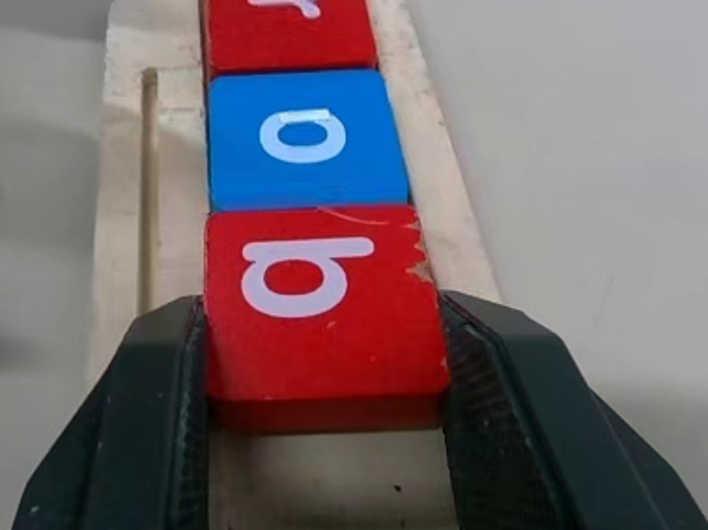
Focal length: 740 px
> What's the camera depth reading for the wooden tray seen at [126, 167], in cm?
around 12.4 centimetres
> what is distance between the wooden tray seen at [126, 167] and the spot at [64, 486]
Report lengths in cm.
around 7.3 centimetres
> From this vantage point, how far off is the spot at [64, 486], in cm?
around 6.2 centimetres
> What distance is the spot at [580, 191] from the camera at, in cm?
around 13.1 centimetres
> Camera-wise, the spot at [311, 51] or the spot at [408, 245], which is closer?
the spot at [408, 245]
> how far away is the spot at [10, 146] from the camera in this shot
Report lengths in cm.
around 12.8 centimetres
